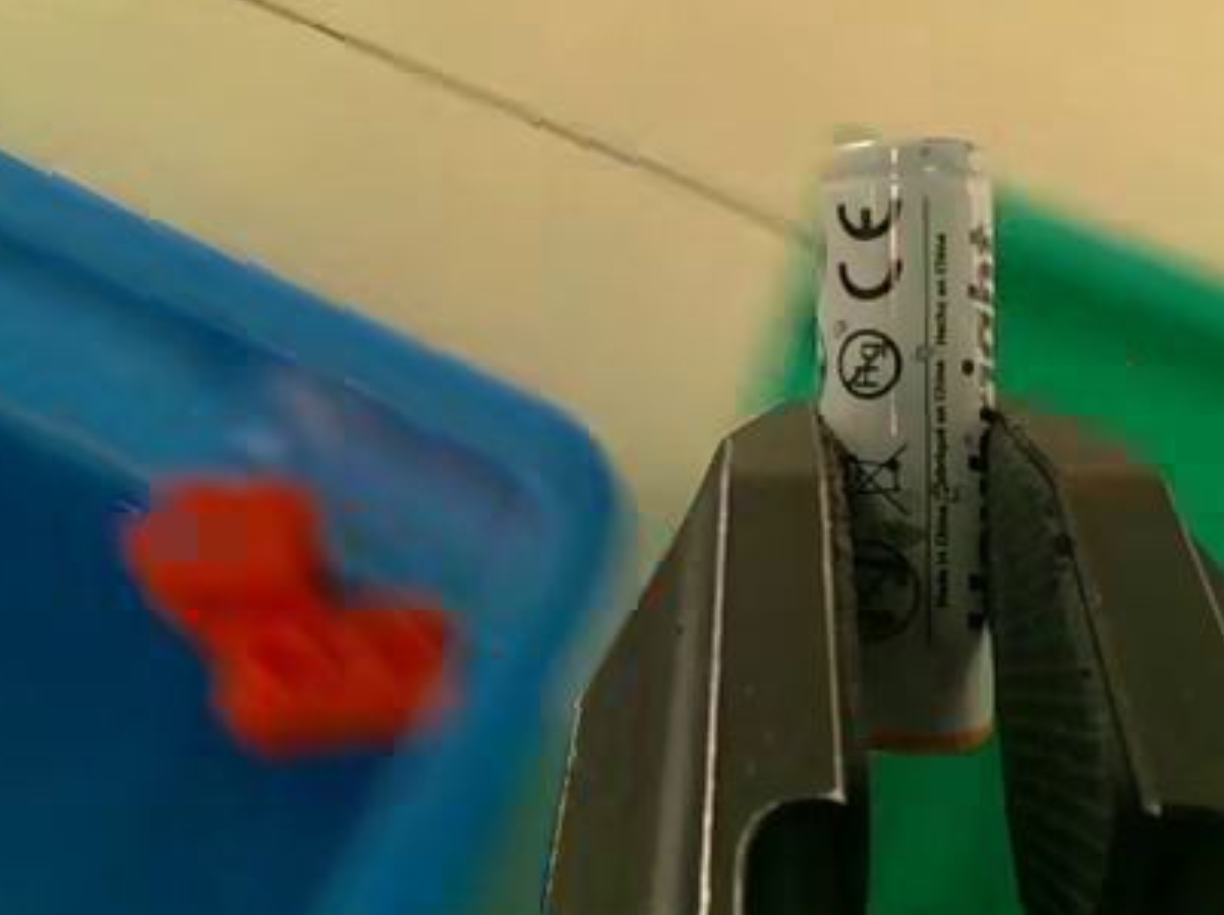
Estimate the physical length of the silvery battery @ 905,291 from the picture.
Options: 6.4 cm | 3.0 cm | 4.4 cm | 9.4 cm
4.4 cm

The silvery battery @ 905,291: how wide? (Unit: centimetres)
1.0 cm

